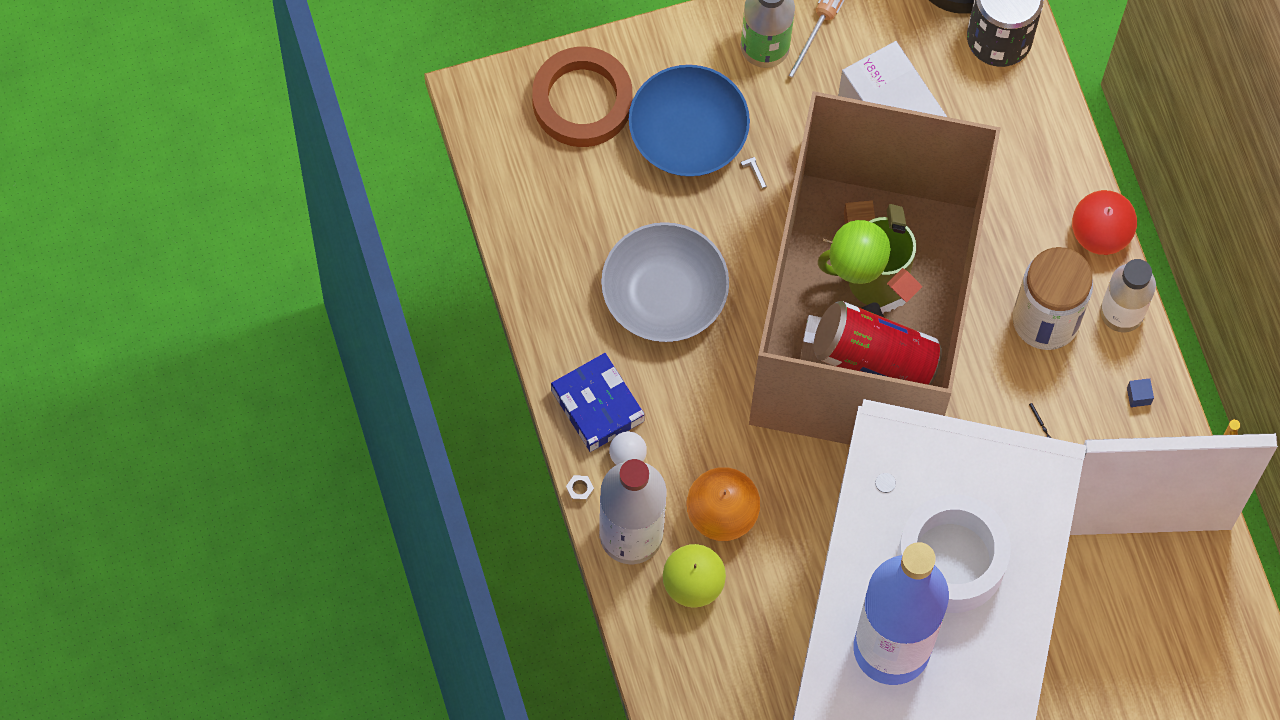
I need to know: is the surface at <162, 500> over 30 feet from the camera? No
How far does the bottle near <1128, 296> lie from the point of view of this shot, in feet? 13.3 feet
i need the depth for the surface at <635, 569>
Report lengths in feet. 13.3 feet
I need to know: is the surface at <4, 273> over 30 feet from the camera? No
